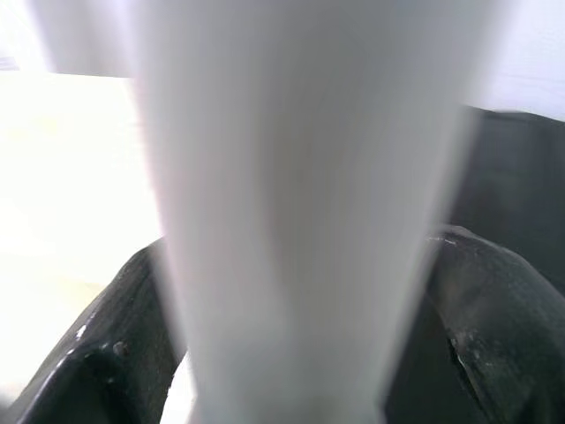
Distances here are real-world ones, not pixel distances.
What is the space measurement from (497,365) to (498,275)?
0.054 ft

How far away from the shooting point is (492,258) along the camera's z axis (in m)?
0.069

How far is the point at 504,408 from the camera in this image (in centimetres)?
6.3

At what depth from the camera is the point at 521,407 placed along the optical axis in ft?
0.201

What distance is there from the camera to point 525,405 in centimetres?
6.1

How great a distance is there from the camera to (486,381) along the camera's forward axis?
6.7cm

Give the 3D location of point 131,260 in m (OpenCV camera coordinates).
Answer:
(-0.031, 0.011, 0.072)

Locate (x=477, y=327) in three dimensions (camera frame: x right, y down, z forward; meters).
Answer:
(0.038, 0.023, 0.069)

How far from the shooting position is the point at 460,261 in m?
0.072

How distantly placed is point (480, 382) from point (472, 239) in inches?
1.09

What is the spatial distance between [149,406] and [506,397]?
0.066 metres

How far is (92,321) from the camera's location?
6.1 centimetres

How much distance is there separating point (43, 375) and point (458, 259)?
77 mm

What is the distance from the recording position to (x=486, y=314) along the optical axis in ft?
0.220

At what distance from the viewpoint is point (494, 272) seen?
6.7cm

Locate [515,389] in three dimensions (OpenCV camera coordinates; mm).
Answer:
(41, 32, 62)
